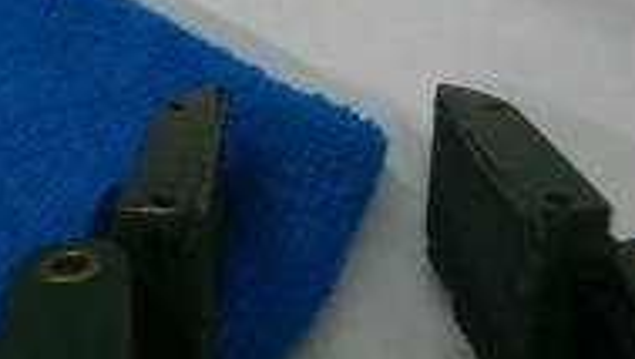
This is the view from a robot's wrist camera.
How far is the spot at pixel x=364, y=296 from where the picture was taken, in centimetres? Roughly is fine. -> approximately 11cm
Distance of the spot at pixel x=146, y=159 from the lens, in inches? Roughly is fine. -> approximately 3in
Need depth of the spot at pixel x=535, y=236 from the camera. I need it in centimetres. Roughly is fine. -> approximately 7cm
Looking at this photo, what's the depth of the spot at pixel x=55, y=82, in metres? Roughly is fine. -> approximately 0.11m
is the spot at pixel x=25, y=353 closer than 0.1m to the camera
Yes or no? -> yes
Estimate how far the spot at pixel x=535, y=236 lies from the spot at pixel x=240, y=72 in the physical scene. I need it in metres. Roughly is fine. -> approximately 0.05m
